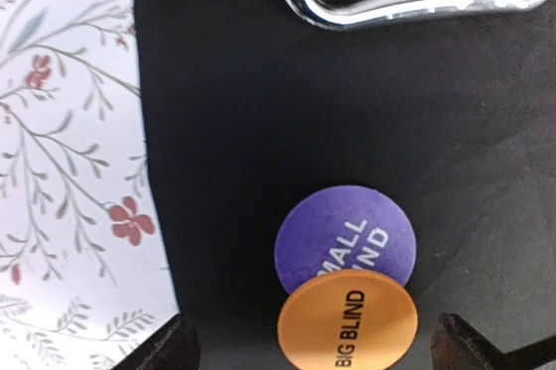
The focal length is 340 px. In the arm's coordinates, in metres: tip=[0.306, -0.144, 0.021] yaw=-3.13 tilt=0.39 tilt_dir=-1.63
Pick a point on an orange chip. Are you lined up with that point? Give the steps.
Orange chip: pixel (347, 325)
Where the gripper would land: (315, 317)
Offset right in the picture ≈ 0.011 m
Offset up in the picture ≈ -0.004 m
Picture right, in the arm's axes = (cos(yaw), sin(yaw)) = (cos(-3.13), sin(-3.13)) = (-1.000, -0.012)
Picture up, in the arm's axes = (-sin(yaw), cos(yaw)) = (0.012, -1.000)
Move = offset right · picture right + offset up · picture up = 0.011 · (-1.000, -0.012) + (-0.004) · (0.012, -1.000) = (-0.011, 0.004) m
Goal = tip + move = (0.306, -0.144) + (-0.011, 0.004) = (0.295, -0.140) m
Length of the move = √((-0.011)² + 0.004²) = 0.012 m
Lined up (within 0.02 m)? 0.012 < 0.02, so yes
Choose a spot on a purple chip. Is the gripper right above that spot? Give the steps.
Purple chip: pixel (345, 226)
Where the gripper would land: (315, 317)
Offset right in the picture ≈ 0.009 m
Offset up in the picture ≈ 0.031 m
Picture right, in the arm's axes = (cos(yaw), sin(yaw)) = (cos(-3.13), sin(-3.13)) = (-1.000, -0.012)
Picture up, in the arm's axes = (-sin(yaw), cos(yaw)) = (0.012, -1.000)
Move = offset right · picture right + offset up · picture up = 0.009 · (-1.000, -0.012) + 0.031 · (0.012, -1.000) = (-0.009, -0.031) m
Goal = tip + move = (0.306, -0.144) + (-0.009, -0.031) = (0.297, -0.175) m
Length of the move = √((-0.009)² + (-0.031)²) = 0.032 m
Lined up (within 0.02 m)? 0.032 ≥ 0.02, so no
